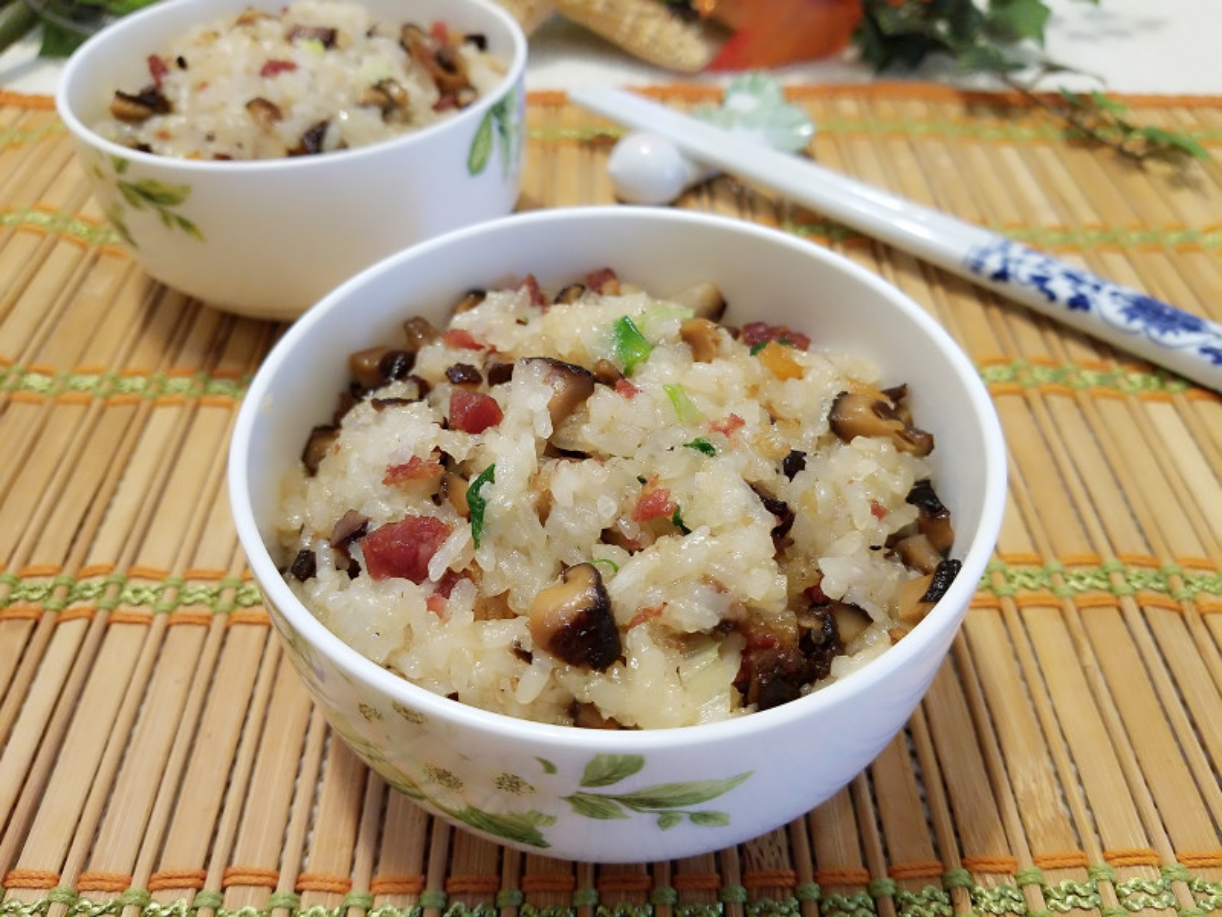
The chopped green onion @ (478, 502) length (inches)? 0.5 inches
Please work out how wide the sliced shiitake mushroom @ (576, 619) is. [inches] 0.6 inches
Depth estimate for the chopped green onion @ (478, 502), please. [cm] 20.7 centimeters
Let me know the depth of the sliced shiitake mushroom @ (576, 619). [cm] 19.1 centimeters
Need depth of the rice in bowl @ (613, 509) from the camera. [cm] 20.8 centimeters
